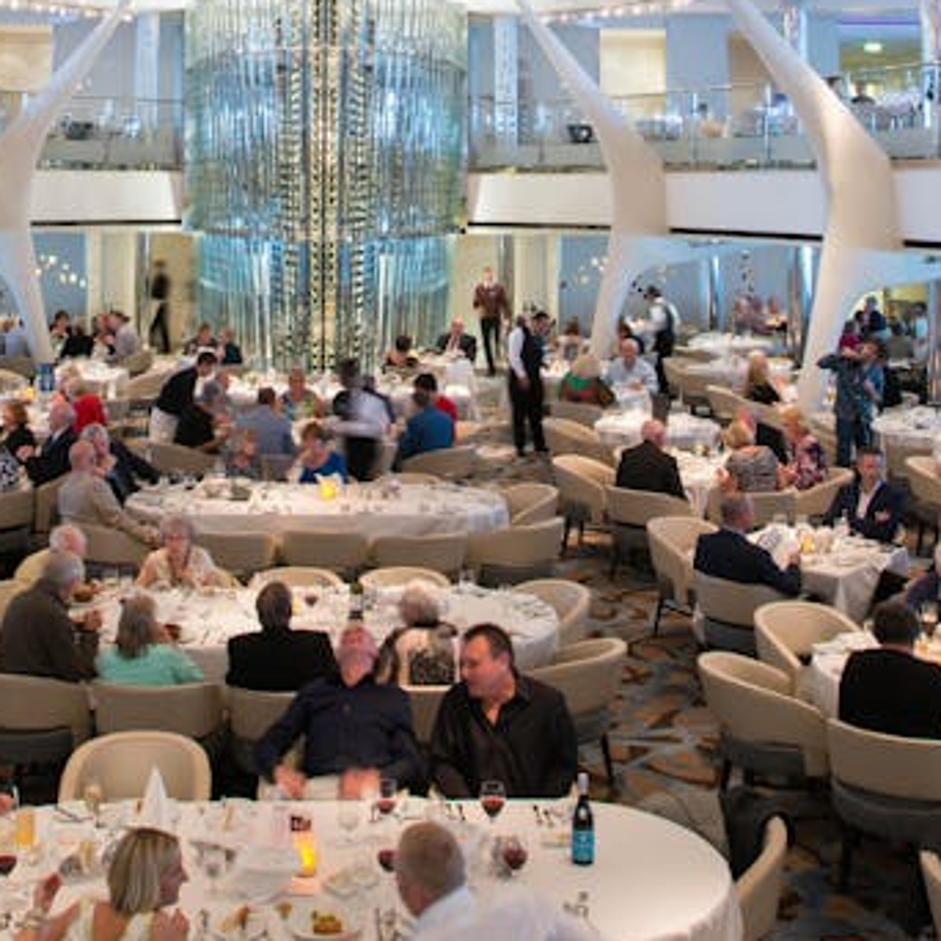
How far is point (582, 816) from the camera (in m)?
4.61
